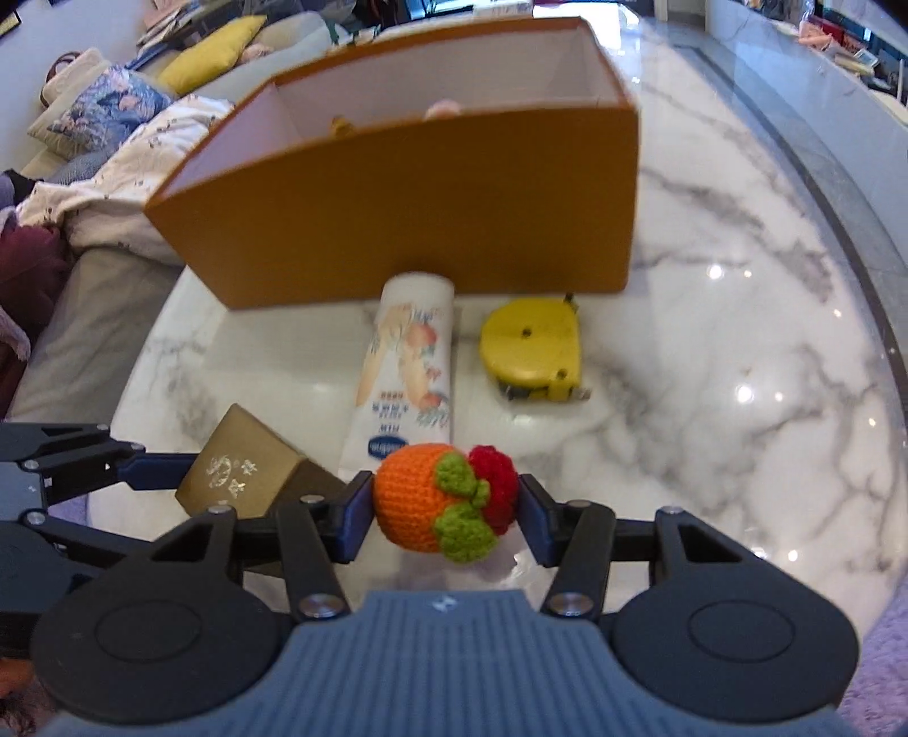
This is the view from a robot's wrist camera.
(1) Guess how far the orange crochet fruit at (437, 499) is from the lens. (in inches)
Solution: 5 in
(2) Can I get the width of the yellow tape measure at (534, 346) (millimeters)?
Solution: 49 mm
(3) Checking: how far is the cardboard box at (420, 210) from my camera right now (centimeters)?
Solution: 20 cm
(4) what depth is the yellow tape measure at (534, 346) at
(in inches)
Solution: 8 in
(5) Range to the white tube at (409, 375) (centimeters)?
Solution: 21 cm
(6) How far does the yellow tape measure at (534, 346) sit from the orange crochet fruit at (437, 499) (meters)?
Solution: 0.11 m
